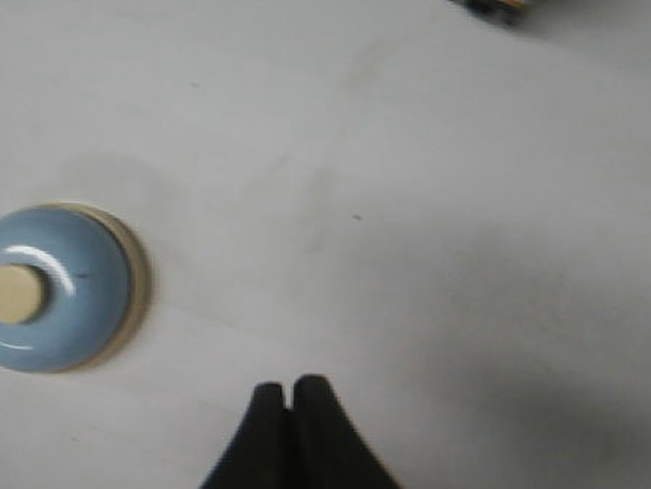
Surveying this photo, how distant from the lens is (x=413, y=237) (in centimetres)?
26.8

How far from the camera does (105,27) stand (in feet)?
0.887

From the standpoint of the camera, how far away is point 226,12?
270 millimetres

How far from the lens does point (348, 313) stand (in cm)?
26.8

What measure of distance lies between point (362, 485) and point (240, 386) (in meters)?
0.191

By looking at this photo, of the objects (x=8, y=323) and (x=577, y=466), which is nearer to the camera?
(x=8, y=323)

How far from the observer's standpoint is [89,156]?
27.0cm

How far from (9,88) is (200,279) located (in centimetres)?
10.4

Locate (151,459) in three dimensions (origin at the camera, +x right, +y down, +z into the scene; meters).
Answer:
(-0.065, 0.080, 0.268)

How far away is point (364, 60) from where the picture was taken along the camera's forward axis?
0.269 metres

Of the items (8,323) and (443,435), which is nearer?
(8,323)

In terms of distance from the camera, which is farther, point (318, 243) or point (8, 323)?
point (318, 243)

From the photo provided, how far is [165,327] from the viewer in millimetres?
269

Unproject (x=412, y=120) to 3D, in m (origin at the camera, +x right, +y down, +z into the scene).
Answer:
(0.032, -0.046, 0.268)

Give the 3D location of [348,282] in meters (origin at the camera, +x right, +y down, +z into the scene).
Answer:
(0.008, 0.014, 0.268)

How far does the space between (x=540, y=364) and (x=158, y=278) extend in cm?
14.4

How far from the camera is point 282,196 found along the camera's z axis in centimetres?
26.8

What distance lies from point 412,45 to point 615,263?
108 mm

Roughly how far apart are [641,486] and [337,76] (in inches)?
7.23

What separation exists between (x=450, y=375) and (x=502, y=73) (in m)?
0.112

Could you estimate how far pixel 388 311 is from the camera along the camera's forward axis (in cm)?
26.7
